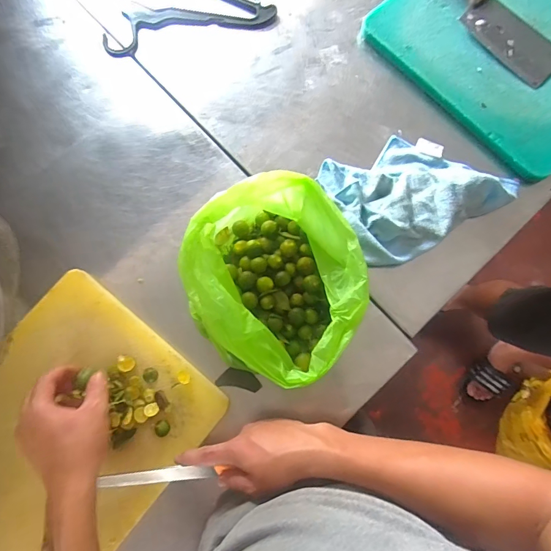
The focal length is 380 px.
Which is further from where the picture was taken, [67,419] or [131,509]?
[131,509]

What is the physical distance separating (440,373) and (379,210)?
940 mm

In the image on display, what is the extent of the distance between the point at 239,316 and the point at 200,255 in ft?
0.288

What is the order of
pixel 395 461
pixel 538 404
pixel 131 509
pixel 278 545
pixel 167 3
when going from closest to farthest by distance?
pixel 278 545
pixel 395 461
pixel 131 509
pixel 167 3
pixel 538 404

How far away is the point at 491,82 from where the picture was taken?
0.600 meters

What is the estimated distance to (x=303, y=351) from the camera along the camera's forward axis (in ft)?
1.711

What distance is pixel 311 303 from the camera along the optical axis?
530mm

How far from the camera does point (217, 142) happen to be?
604 mm

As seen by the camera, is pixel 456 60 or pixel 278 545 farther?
pixel 456 60

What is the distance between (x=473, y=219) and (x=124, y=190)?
53.7 cm

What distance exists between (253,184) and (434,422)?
3.668ft

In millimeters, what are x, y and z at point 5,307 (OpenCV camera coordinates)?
(-338, 40, 473)

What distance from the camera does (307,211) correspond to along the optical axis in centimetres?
49.0

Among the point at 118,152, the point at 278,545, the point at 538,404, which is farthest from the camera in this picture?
the point at 538,404

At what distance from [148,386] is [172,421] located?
0.186 feet

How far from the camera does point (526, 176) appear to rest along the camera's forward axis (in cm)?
57.5

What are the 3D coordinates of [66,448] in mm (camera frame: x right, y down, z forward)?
(-203, 168, 366)

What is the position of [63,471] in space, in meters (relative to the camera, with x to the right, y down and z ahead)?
(-0.200, 0.185, 0.356)

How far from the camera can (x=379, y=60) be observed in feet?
2.068

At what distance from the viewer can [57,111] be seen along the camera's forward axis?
608 mm

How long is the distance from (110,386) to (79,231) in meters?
0.242

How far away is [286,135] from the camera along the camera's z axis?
0.614 meters

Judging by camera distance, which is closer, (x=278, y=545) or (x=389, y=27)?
(x=278, y=545)
